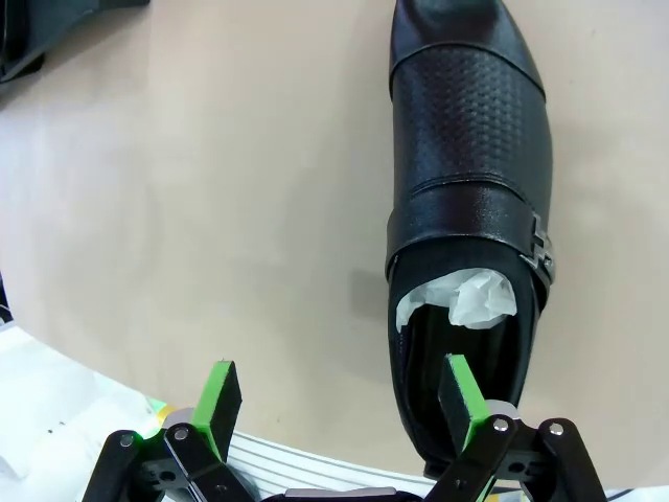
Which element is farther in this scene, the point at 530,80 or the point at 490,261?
the point at 530,80

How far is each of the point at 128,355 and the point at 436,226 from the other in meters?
0.38

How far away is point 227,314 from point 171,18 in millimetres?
259

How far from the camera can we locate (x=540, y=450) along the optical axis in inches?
3.28

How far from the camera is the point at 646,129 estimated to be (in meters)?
0.16

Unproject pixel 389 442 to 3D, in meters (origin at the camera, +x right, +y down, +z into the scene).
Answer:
(0.045, 0.149, 0.281)

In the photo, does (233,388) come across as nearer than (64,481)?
Yes

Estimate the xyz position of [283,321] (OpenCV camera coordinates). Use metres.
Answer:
(-0.039, 0.048, 0.286)

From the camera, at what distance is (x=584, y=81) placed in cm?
17.1

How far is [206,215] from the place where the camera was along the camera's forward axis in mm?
288

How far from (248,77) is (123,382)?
37.6 centimetres

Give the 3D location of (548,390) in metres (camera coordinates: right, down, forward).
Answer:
(0.149, 0.092, 0.224)

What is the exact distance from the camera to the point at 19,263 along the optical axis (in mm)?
453

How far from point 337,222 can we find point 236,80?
12.9cm

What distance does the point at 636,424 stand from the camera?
20.2 cm

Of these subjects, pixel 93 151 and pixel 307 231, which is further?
pixel 93 151

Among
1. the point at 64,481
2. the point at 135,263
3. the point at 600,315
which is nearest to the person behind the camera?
the point at 600,315

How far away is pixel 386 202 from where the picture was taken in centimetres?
23.5

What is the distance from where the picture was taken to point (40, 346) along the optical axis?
0.59m

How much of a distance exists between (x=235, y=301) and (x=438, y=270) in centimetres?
20.2

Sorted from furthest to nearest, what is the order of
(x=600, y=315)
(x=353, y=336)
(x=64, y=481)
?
(x=64, y=481), (x=353, y=336), (x=600, y=315)

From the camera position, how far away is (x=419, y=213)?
0.15m

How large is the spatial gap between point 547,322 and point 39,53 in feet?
1.64
